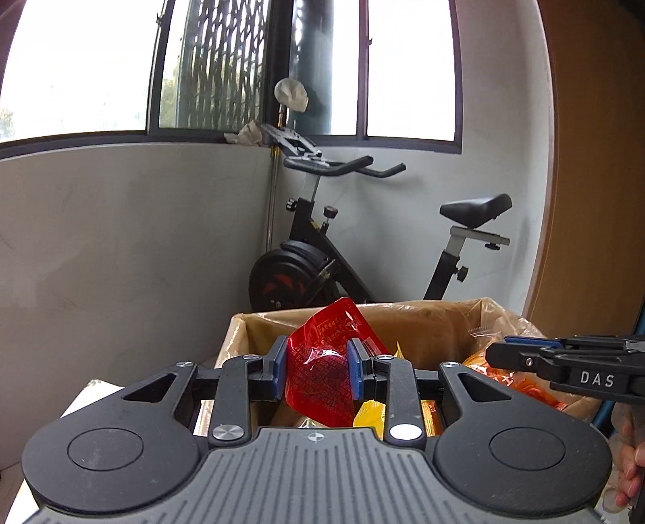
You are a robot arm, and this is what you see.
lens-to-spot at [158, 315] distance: 1079 millimeters
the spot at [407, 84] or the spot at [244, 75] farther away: the spot at [244, 75]
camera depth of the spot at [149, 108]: 946 millimeters
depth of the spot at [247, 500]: 41 millimeters
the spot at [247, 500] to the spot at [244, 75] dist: 1830 millimeters
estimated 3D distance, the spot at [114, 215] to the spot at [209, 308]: 619 millimeters
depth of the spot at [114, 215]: 835 millimeters
